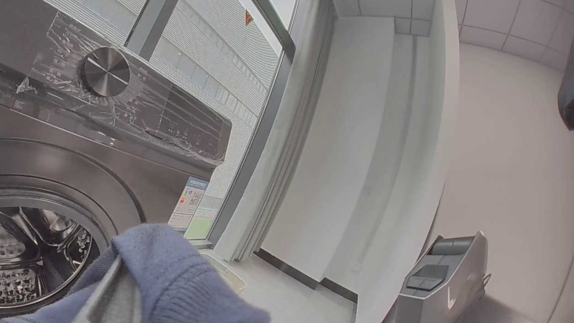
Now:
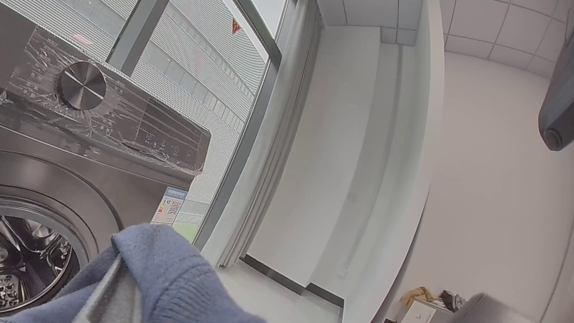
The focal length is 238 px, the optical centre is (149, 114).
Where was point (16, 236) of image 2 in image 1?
[33, 230]
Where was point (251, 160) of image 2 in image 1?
[266, 153]
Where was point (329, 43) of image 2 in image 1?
[343, 34]
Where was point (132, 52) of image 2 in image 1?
[145, 45]
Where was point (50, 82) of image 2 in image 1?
[73, 68]
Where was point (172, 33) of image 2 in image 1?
[183, 26]
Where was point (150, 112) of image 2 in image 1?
[173, 99]
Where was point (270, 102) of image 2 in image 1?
[285, 94]
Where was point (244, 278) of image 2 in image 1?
[258, 272]
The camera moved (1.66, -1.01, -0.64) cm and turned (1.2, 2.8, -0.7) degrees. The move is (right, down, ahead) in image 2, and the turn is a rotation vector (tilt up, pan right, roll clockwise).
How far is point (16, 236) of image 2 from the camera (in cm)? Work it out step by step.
Match in image 1: (33, 230)
Lens distortion: too large to triangulate
Depth ~ 54.5 cm
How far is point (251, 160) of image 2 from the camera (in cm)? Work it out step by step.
Match in image 1: (266, 153)
Lens distortion: too large to triangulate
Depth ~ 186.3 cm
